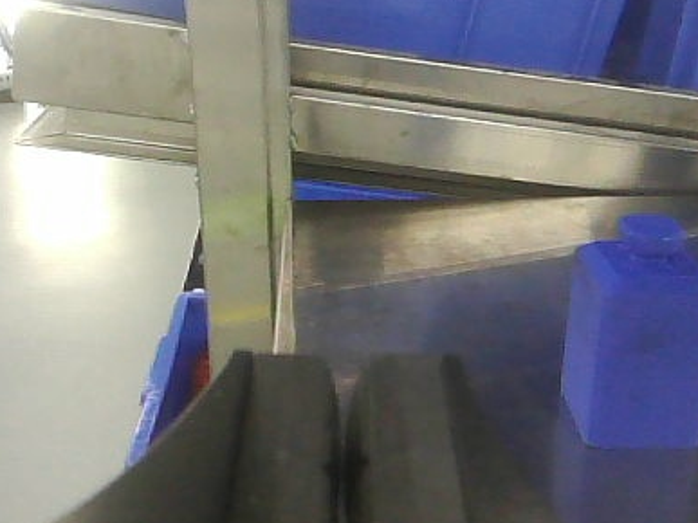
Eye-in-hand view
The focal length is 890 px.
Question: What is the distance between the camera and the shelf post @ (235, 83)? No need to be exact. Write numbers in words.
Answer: Fifty-six centimetres.

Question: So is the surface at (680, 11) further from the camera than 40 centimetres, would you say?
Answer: Yep.

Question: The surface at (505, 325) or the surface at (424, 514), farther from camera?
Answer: The surface at (505, 325).

